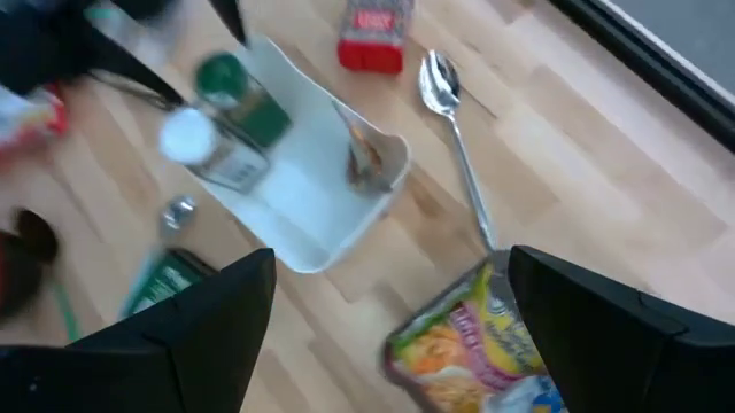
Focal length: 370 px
Q: How much jaw opening does the green-lidded spice jar at pixel (227, 90) require (cm)?
A: 4.1 cm.
Q: From where the camera stands, is the green-lidded spice jar at pixel (227, 90) or the small spoon at pixel (438, 75) closer?
A: The green-lidded spice jar.
